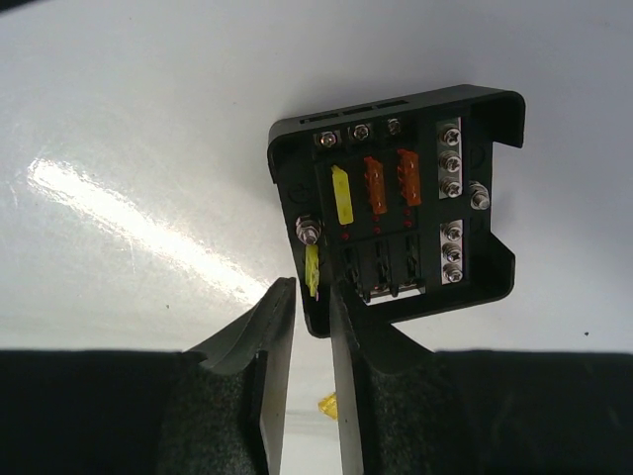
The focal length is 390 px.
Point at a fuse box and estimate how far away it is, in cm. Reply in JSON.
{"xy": [383, 182], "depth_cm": 13.6}
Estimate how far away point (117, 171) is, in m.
0.157
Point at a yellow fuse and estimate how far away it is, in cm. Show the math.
Position in the image: (339, 177)
Endpoints: (338, 168), (346, 223)
Size in pixels = √((346 - 338)² + (223 - 168)²) = 56 px
Physical size ≈ 2.0 cm
Distance = focal length · physical size / size in pixels = 390 · 2.0 / 56 = 13.9 cm
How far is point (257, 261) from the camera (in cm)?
18.1
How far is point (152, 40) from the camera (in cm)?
13.8
